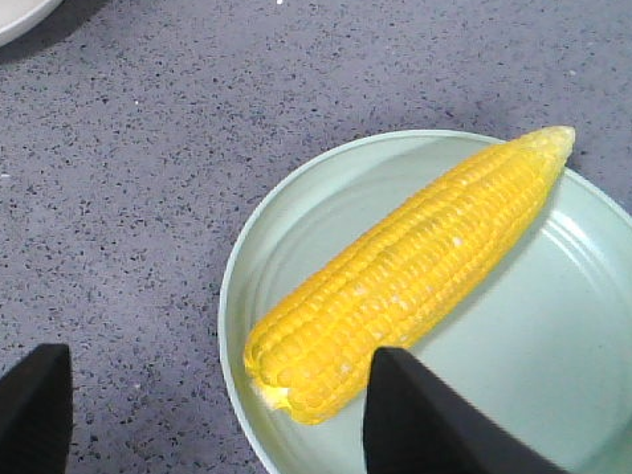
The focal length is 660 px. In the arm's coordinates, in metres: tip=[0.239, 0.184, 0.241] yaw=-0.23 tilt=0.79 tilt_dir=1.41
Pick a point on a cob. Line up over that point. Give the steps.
Cob: pixel (392, 284)
Spot straight below the gripper: (244, 465)
Gap right in the picture ≈ 0.059 m
Gap up in the picture ≈ 0.064 m
Picture right, in the arm's axes = (cos(yaw), sin(yaw)) = (cos(-0.23), sin(-0.23)) = (0.974, -0.228)
Picture up, in the arm's axes = (-sin(yaw), cos(yaw)) = (0.228, 0.974)
Move = gap right × picture right + gap up × picture up = 0.059 × (0.974, -0.228) + 0.064 × (0.228, 0.974) = (0.072, 0.049) m
Goal = tip + move = (0.239, 0.184) + (0.072, 0.049) = (0.311, 0.233) m
Distance to move = √(0.072² + 0.049²) = 0.087 m
Lined up to begin with (within 0.02 m)? 0.087 ≥ 0.02, so no
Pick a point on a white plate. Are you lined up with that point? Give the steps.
White plate: pixel (543, 348)
Spot straight below the gripper: (244, 465)
Gap right in the picture ≈ 0.130 m
Gap up in the picture ≈ 0.049 m
Picture right, in the arm's axes = (cos(yaw), sin(yaw)) = (cos(-0.23), sin(-0.23)) = (0.974, -0.228)
Picture up, in the arm's axes = (-sin(yaw), cos(yaw)) = (0.228, 0.974)
Move = gap right × picture right + gap up × picture up = 0.130 × (0.974, -0.228) + 0.049 × (0.228, 0.974) = (0.138, 0.018) m
Goal = tip + move = (0.239, 0.184) + (0.138, 0.018) = (0.377, 0.202) m
Distance to move = √(0.138² + 0.018²) = 0.139 m
Lined up (within 0.02 m)? 0.139 ≥ 0.02, so no
